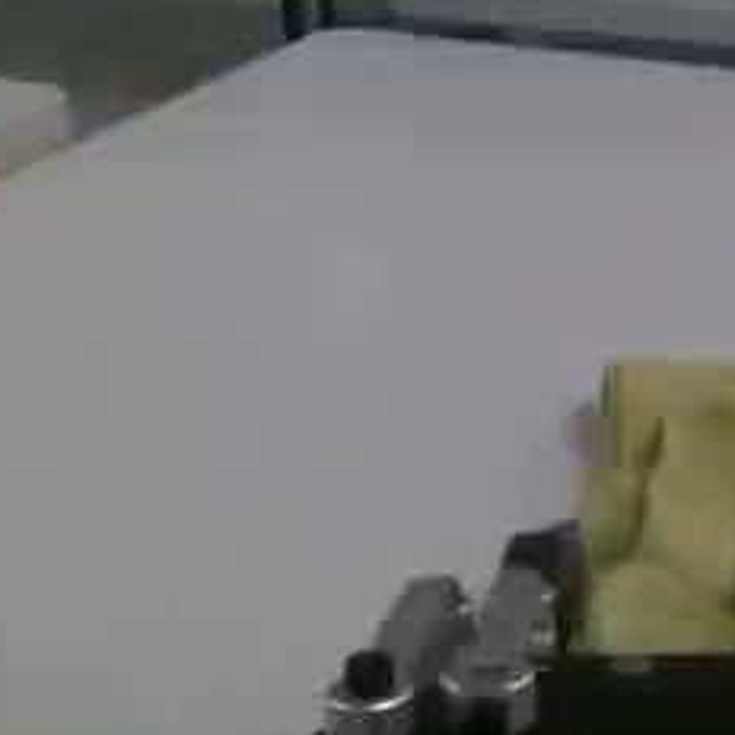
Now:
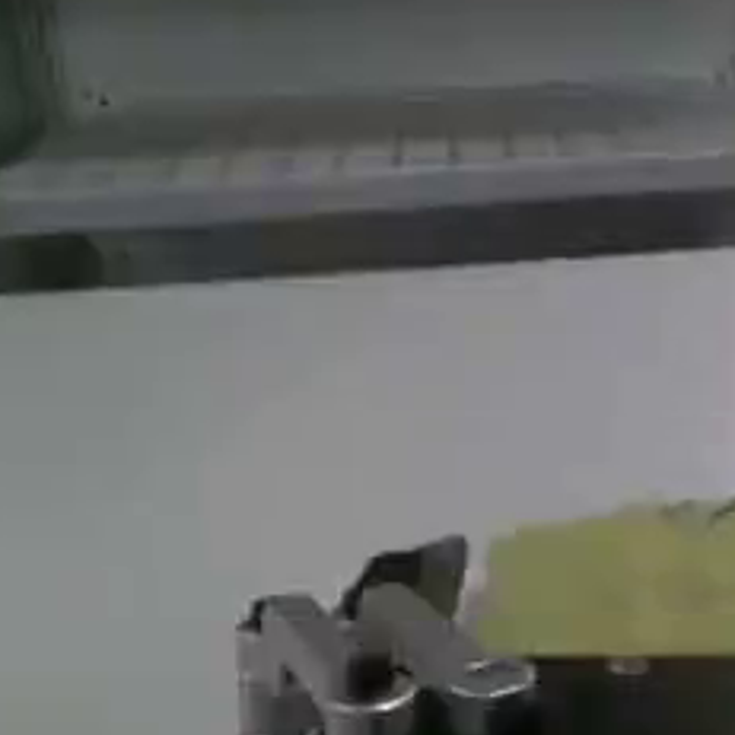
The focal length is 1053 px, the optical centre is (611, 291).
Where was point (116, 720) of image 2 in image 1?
[504, 347]
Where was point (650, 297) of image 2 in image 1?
out of view
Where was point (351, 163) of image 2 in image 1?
out of view
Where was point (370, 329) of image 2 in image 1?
out of view
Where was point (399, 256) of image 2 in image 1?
out of view
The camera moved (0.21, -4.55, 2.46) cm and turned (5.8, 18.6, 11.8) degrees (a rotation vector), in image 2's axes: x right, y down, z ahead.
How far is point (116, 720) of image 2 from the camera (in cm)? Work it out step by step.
Same point in image 1: (504, 347)
Lens distortion: small
Without the rotation = (504, 347) rotated by (-5.8, -18.6, -11.8) degrees = (160, 526)
Parallax in y = 526 − 720 = -194 px
Pixels from centre = 526 − 291 = 235 px
Depth = (focal length × move down − pixels from centre × move ahead) ÷ parallax = (1053 × (-4.55) − 235 × 2.46) ÷ (-194) = (-4791.15 − 578.1) ÷ (-194) = -5369.25 ÷ (-194) = 27.7 cm
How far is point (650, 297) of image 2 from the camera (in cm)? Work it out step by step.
Same point in image 1: out of view, so can't triangulate
Depth by eye ≈ 53.9 cm
